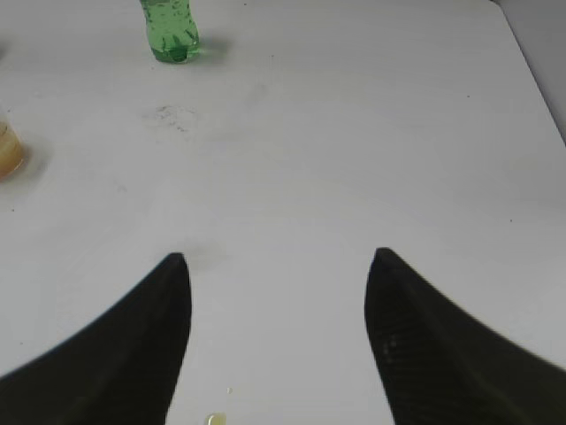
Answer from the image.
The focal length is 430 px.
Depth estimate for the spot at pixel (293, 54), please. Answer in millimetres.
550
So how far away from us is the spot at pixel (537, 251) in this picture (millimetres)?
378
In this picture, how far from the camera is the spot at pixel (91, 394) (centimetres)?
6.1
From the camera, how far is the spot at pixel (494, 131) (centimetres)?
46.6
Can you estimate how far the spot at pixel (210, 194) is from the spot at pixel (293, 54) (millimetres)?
238
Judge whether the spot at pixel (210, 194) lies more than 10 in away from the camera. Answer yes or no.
yes
